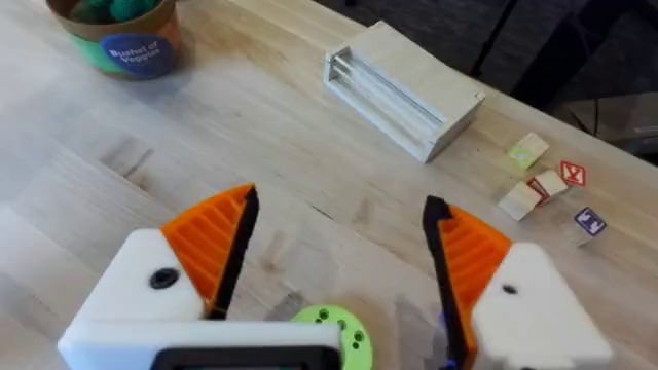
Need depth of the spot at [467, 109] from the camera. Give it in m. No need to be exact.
0.46m.
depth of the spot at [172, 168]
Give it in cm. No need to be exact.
44cm.
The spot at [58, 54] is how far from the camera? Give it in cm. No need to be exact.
51cm.
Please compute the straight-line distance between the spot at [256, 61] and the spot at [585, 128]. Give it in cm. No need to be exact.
160cm.
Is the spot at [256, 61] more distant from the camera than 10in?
Yep.
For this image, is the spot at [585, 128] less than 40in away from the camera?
Nope.
